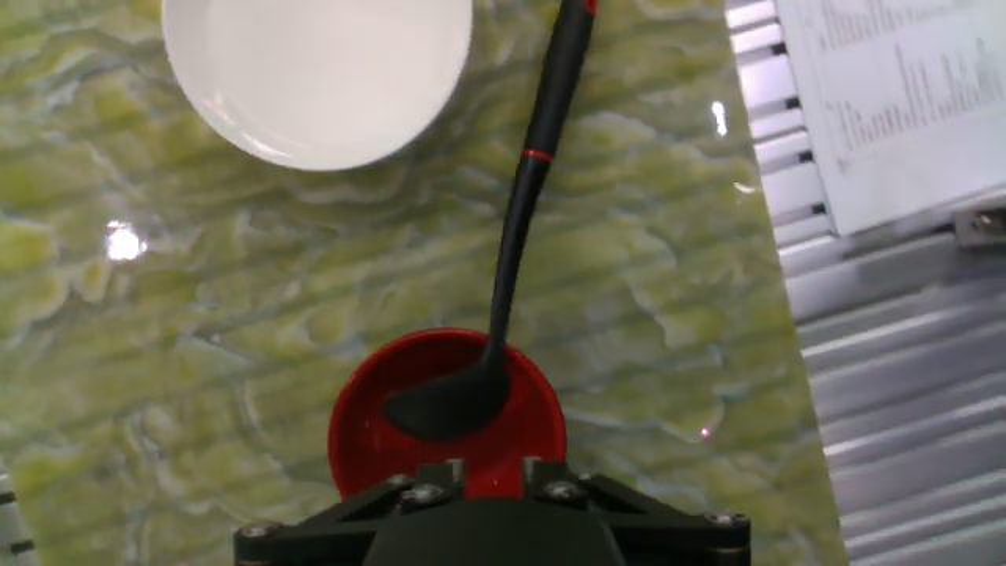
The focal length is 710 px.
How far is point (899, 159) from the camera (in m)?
0.517
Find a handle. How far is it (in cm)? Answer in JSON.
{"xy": [577, 38], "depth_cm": 48.9}
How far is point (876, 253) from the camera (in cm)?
52.7
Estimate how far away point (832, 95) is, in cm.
51.1
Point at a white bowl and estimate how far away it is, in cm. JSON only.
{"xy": [319, 77], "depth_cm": 48.2}
